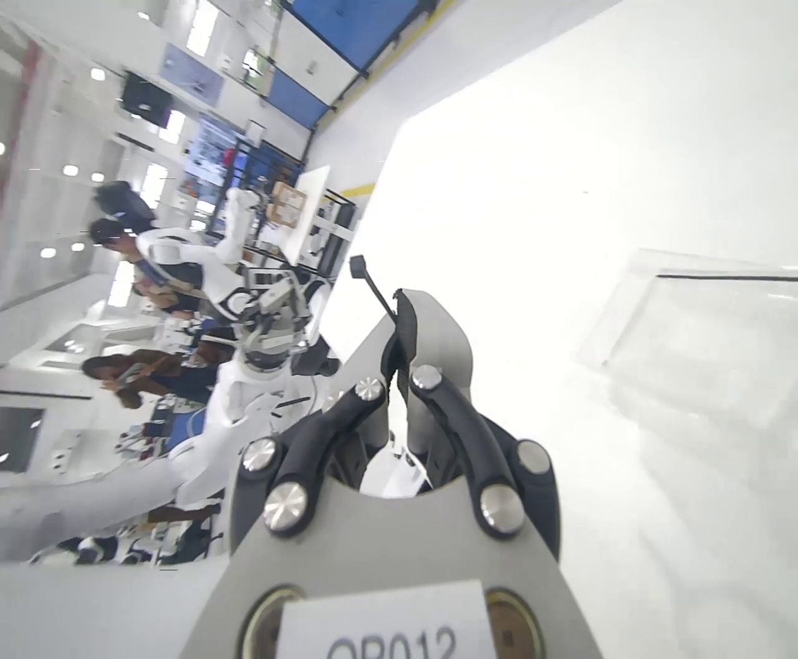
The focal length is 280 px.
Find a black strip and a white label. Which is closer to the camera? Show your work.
Black strip: at (300, 19), depth ~ 291.9 cm
White label: at (441, 621), depth ~ 4.3 cm
Compare the depths: 4.3 < 291.9
Closer to the camera: white label
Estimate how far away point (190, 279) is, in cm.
149.5
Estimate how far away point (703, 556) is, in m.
0.162
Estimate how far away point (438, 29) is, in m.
2.125
